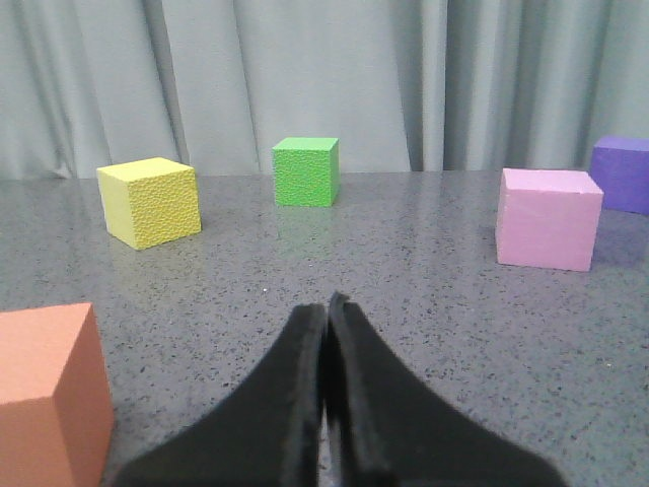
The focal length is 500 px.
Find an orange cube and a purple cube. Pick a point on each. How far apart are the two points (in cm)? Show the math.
Orange cube: at (55, 395), depth ≈ 15.9 cm
Purple cube: at (621, 157), depth ≈ 47.0 cm
Gap across the image ≈ 38.0 cm
Depth gap = 47.0 - 15.9 = 31.1 cm
Total distance = sqrt(gap across the image^2 + depth gap^2) = sqrt(38.0^2 + 31.1^2) = 49.1 cm
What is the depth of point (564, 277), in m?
0.35
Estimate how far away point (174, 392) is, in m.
0.25
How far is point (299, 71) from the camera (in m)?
0.61
